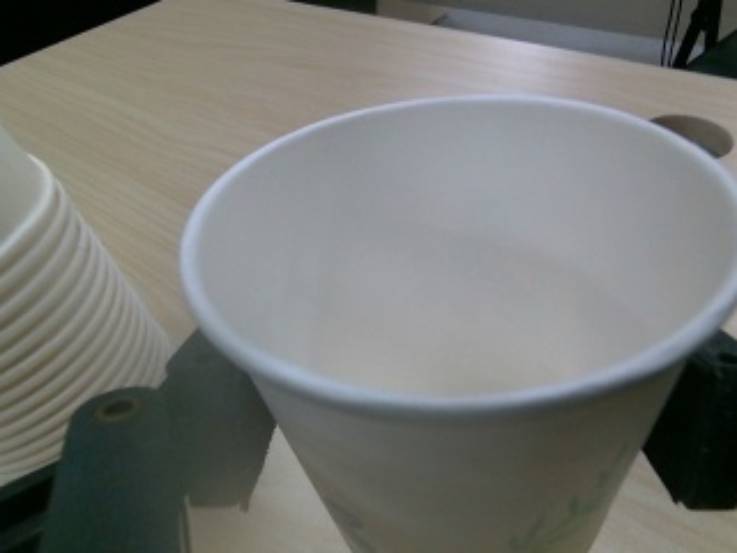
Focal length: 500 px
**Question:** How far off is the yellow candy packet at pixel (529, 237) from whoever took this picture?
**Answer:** I can't see the yellow candy packet here.

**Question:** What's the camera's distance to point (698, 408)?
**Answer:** 6.8 cm

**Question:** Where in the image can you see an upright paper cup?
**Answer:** (466, 323)

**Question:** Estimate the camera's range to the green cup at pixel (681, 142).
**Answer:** This image doesn't seem to have a green cup in it.

